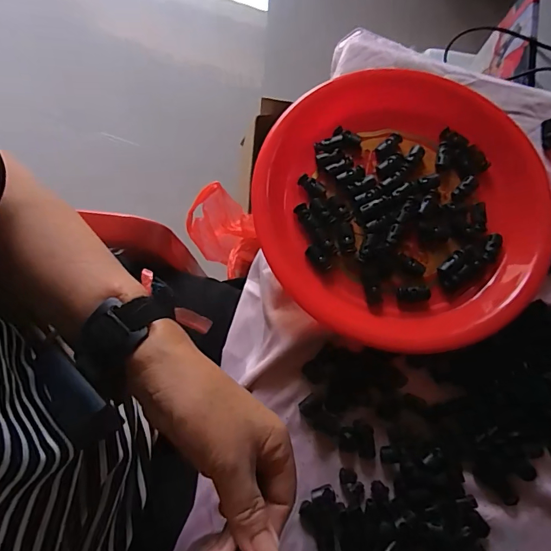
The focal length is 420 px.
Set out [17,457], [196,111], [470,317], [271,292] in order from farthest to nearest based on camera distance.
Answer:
[196,111] → [271,292] → [470,317] → [17,457]

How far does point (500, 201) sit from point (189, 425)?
12.95 inches

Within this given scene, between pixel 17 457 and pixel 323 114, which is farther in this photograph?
pixel 323 114

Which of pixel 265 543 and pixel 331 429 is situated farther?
pixel 331 429

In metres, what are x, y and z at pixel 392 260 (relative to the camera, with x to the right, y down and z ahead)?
(0.102, -0.013, 0.373)

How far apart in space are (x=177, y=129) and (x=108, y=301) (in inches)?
100.54

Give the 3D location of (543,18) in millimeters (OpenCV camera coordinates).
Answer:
(384, -369, 621)

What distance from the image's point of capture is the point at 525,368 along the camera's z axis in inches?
14.13

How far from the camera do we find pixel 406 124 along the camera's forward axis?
0.409 m

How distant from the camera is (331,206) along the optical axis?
0.379 m

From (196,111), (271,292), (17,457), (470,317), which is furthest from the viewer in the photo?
(196,111)

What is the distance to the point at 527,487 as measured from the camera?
1.176 ft

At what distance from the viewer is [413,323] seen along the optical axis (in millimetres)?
358

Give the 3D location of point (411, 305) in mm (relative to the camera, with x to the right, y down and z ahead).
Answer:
(117, 26, 366)

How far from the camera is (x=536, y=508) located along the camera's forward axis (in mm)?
360

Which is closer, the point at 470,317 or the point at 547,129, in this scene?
the point at 470,317

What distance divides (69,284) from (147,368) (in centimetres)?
7.5

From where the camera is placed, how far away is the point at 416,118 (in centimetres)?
40.7

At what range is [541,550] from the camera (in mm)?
353

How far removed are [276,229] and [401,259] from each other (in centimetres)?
11.3

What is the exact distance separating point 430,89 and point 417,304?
20.4 centimetres

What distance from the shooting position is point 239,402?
0.851ft

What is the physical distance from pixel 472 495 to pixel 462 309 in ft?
0.514
